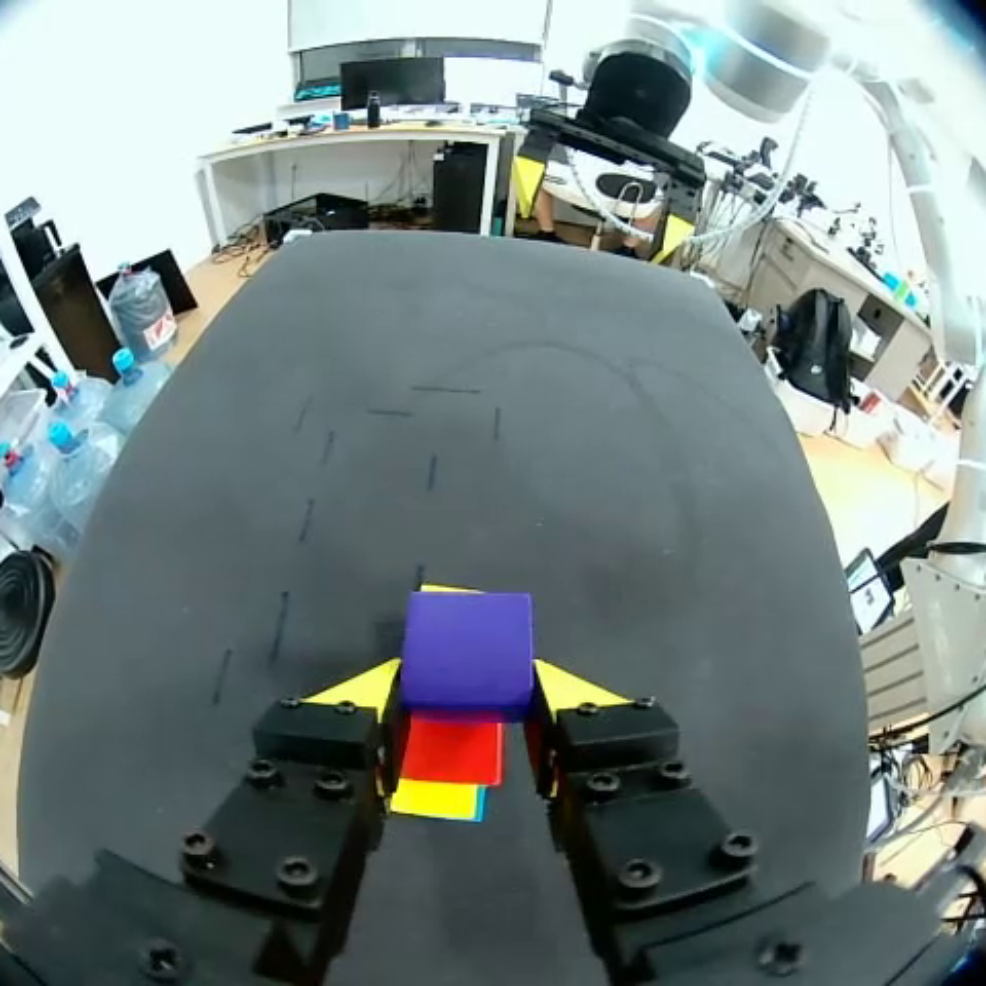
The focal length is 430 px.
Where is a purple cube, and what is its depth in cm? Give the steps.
Location: (467, 666)
Edges: (403, 655), (533, 658)
Apparent size = √((533 − 403)² + (658 − 655)²) = 130 px
Real size ≈ 3.2 cm
Depth = focal length × real size ÷ apparent size = 430 × 3.2 ÷ 130 = 10.6 cm
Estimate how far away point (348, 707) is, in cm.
7.9
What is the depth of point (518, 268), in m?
0.51
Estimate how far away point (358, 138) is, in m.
1.58
